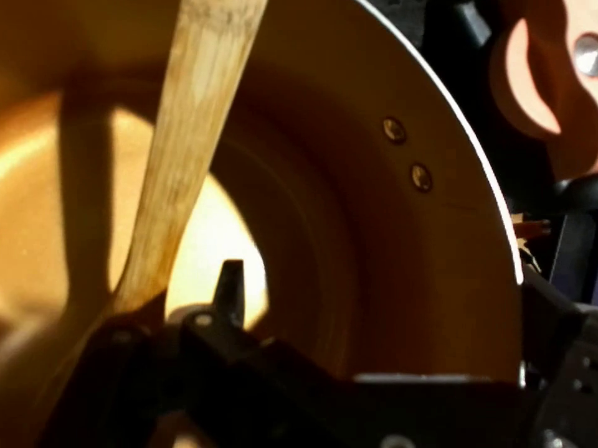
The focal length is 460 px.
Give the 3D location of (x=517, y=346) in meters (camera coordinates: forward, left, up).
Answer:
(0.143, -0.067, -0.038)

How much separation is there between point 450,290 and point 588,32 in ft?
0.30

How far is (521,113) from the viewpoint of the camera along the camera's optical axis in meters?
0.14

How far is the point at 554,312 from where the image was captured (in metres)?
0.13

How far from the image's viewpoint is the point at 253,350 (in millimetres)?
96

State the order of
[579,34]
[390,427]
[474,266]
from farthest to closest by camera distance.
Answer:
1. [474,266]
2. [579,34]
3. [390,427]

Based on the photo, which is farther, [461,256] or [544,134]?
[461,256]

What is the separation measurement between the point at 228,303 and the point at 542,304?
8.9 centimetres

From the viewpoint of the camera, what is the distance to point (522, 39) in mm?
139

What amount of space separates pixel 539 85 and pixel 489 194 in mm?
35

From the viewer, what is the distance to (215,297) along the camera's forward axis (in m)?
0.13

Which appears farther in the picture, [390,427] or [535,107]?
[535,107]

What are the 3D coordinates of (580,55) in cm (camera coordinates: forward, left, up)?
(13.5, -8.1, 4.8)

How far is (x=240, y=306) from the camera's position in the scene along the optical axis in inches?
5.40

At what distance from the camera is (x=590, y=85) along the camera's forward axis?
0.13m

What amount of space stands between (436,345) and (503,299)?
33mm

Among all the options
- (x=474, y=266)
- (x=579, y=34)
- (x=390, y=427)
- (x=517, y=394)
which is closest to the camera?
(x=390, y=427)

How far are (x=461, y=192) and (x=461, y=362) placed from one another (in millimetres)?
59

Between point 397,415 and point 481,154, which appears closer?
point 397,415

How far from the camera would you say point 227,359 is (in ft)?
0.31

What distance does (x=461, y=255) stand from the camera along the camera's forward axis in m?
0.16

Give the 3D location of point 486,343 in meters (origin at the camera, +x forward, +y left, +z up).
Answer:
(0.154, -0.062, -0.040)

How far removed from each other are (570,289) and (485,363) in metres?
0.39
